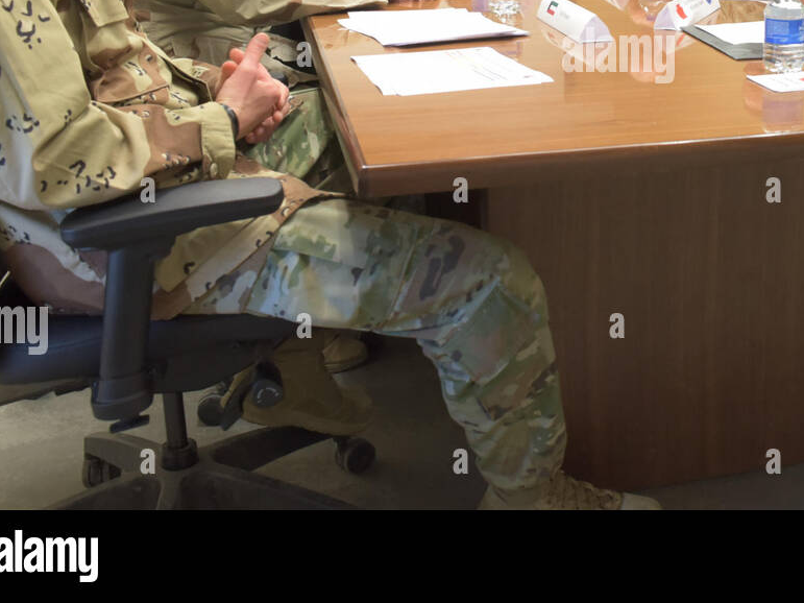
Before I go further, how long is the white paper on table seen at (445,71)?
0.28 m.
Please tell me the depth of the white paper on table seen at (445,71) as seen from the camera.
2.20 m.
